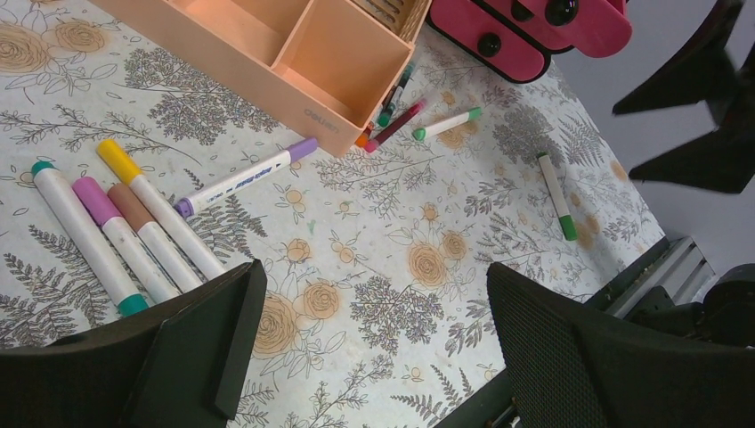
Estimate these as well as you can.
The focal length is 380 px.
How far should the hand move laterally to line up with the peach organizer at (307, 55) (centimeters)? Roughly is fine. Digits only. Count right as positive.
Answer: -6
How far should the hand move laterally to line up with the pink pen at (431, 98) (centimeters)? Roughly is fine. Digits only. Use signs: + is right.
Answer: 6
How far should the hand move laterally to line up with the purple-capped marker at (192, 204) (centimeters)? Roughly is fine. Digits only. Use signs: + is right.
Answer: -12
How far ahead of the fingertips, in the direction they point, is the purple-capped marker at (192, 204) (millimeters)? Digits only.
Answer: 82
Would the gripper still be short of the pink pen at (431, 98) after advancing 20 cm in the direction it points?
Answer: yes
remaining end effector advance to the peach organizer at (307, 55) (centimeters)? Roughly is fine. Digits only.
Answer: 24
